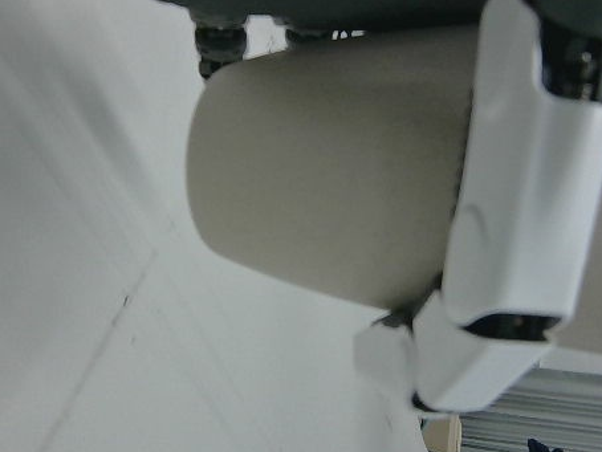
- Say which is nearer to the lens: the point at (x=447, y=102) or the point at (x=47, y=127). Return JSON.
- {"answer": "point at (x=447, y=102)"}
- Say which is nearer to the lens: the point at (x=328, y=94) or the point at (x=52, y=334). Return JSON.
- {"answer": "point at (x=328, y=94)"}
- Say which is nearer to the lens: the point at (x=544, y=143) or the point at (x=216, y=222). Return JSON.
- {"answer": "point at (x=544, y=143)"}
- How far apart, point to point, are the point at (x=332, y=267) and the point at (x=447, y=102)? Answer in cm. Return JSON.
- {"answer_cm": 4}
